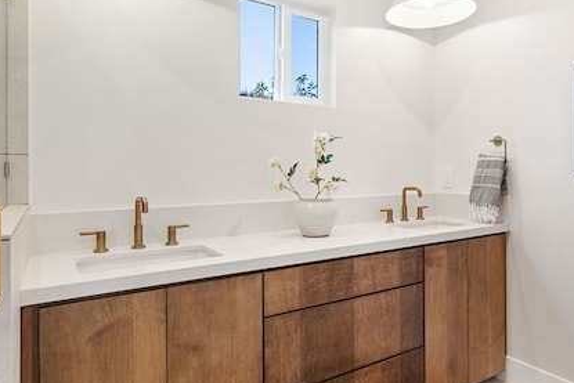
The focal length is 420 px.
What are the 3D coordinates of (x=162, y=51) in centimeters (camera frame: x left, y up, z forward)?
(55, 64, 198)

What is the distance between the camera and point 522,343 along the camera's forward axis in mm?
2207

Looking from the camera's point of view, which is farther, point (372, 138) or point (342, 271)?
point (372, 138)

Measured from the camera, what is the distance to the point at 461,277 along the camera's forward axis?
2.06m

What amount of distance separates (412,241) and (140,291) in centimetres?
116

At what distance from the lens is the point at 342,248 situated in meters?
1.73

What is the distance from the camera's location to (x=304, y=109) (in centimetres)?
231

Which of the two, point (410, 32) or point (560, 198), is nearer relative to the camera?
point (560, 198)

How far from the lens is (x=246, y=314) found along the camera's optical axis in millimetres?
1542

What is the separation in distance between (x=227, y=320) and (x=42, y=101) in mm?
1149

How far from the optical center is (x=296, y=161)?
2.30 metres

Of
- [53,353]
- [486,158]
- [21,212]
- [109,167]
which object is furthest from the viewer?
[486,158]

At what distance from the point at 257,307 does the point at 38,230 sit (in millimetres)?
937

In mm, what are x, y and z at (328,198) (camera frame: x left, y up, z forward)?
(-232, -36, 2219)

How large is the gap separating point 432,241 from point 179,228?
1.19 metres

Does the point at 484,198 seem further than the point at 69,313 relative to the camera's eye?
Yes

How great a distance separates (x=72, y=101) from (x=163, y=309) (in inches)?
38.8

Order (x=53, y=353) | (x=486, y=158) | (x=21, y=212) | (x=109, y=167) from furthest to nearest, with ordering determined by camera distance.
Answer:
(x=486, y=158) → (x=109, y=167) → (x=21, y=212) → (x=53, y=353)

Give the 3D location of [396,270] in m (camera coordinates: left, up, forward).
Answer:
(-0.51, -0.36, 1.86)

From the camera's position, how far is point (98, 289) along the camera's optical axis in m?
1.35

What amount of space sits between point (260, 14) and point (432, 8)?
95cm

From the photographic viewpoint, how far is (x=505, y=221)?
7.42 ft

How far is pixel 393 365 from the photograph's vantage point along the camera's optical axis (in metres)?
1.87
